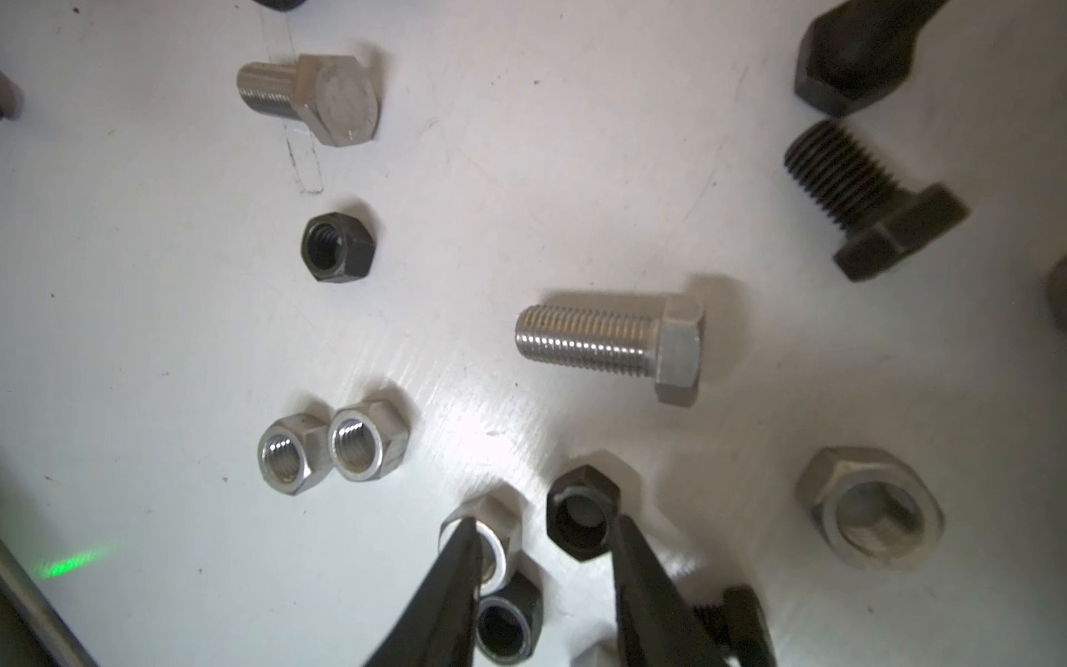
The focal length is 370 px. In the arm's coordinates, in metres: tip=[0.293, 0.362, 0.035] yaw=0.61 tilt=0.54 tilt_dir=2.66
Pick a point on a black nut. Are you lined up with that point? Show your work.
Black nut: pixel (579, 520)
Where the gripper would land: (556, 510)
Error right in the picture ≈ 0.005 m
Error up in the picture ≈ -0.006 m
Picture right, in the arm's axes = (cos(yaw), sin(yaw)) = (cos(0.61), sin(0.61)) = (0.820, 0.573)
Picture up, in the arm's axes = (-sin(yaw), cos(yaw)) = (-0.573, 0.820)
Move = error right × picture right + error up × picture up = 0.005 × (0.820, 0.573) + (-0.006) × (-0.573, 0.820) = (0.008, -0.002) m
Goal = tip + move = (0.293, 0.362) + (0.008, -0.002) = (0.301, 0.360) m
Distance to move = √(0.008² + (-0.002)²) = 0.008 m
Lined up (within 0.02 m)? 0.008 < 0.02, so yes
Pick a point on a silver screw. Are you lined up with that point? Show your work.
Silver screw: pixel (612, 341)
Where the gripper would land: (556, 510)
Error right in the picture ≈ 0.017 m
Error up in the picture ≈ 0.047 m
Picture right, in the arm's axes = (cos(yaw), sin(yaw)) = (cos(0.61), sin(0.61)) = (0.820, 0.573)
Picture up, in the arm's axes = (-sin(yaw), cos(yaw)) = (-0.573, 0.820)
Move = error right × picture right + error up × picture up = 0.017 × (0.820, 0.573) + 0.047 × (-0.573, 0.820) = (-0.013, 0.048) m
Goal = tip + move = (0.293, 0.362) + (-0.013, 0.048) = (0.280, 0.410) m
Distance to move = √((-0.013)² + 0.048²) = 0.050 m
Lined up (within 0.02 m)? 0.050 ≥ 0.02, so no
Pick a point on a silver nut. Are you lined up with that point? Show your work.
Silver nut: pixel (499, 523)
Where the gripper would land: (556, 510)
Error right in the picture ≈ -0.020 m
Error up in the picture ≈ -0.007 m
Picture right, in the arm's axes = (cos(yaw), sin(yaw)) = (cos(0.61), sin(0.61)) = (0.820, 0.573)
Picture up, in the arm's axes = (-sin(yaw), cos(yaw)) = (-0.573, 0.820)
Move = error right × picture right + error up × picture up = -0.020 × (0.820, 0.573) + (-0.007) × (-0.573, 0.820) = (-0.012, -0.017) m
Goal = tip + move = (0.293, 0.362) + (-0.012, -0.017) = (0.281, 0.345) m
Distance to move = √((-0.012)² + (-0.017)²) = 0.021 m
Lined up (within 0.02 m)? 0.021 ≥ 0.02, so no
